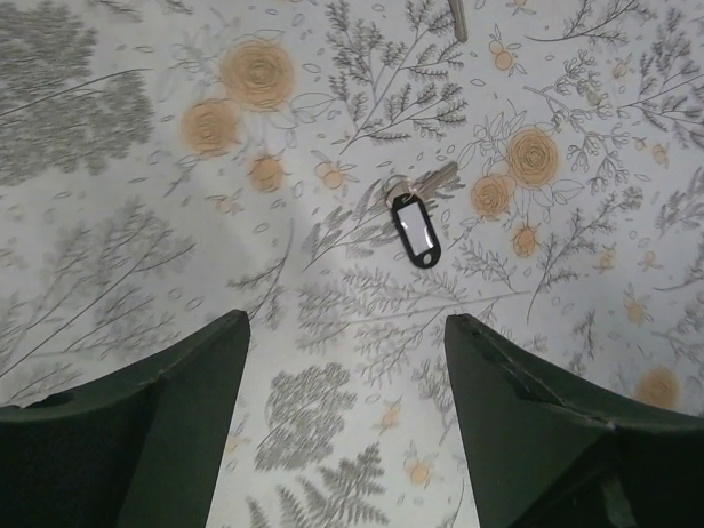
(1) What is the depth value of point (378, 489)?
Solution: 28 cm
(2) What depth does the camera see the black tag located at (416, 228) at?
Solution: 27 cm
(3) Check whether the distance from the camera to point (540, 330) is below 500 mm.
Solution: Yes
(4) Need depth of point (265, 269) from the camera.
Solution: 26 cm
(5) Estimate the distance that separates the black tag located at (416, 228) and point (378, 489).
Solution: 17 cm
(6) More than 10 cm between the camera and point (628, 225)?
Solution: Yes
